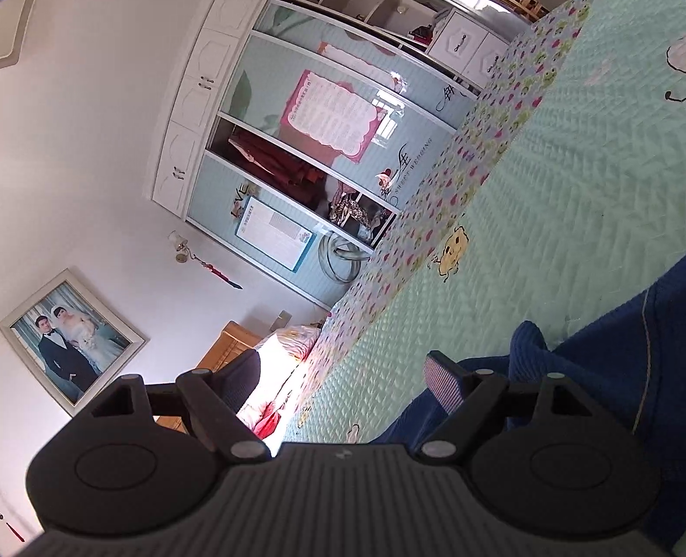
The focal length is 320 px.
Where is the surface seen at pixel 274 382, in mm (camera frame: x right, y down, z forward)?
(-311, 474, 1410)

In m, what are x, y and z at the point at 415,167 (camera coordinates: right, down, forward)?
(0.456, -0.708, 1.947)

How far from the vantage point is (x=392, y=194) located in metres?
2.088

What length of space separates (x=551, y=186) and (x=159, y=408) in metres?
0.330

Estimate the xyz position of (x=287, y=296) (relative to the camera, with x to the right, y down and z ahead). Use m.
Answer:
(-0.454, 0.149, 2.637)

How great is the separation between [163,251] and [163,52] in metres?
1.550

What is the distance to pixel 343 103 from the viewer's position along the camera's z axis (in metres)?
1.846

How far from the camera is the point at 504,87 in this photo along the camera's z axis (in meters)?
0.658

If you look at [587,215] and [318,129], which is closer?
[587,215]

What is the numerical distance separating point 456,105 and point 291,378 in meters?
1.789

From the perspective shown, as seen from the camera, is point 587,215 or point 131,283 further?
point 131,283

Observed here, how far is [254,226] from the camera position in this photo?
2.490 meters

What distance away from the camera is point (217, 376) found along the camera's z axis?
0.097 metres

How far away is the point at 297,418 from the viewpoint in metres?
0.837

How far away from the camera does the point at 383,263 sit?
3.361ft

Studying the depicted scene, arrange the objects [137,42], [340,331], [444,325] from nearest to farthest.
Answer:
[444,325], [340,331], [137,42]

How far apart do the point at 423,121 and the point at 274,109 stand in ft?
3.257

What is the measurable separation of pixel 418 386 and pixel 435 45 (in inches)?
76.82

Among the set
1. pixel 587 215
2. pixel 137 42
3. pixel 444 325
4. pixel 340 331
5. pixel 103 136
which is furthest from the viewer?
pixel 103 136

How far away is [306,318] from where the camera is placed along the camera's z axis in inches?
101.49

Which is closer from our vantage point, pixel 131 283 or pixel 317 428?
pixel 317 428

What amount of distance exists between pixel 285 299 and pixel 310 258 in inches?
15.64

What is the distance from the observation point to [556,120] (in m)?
0.292
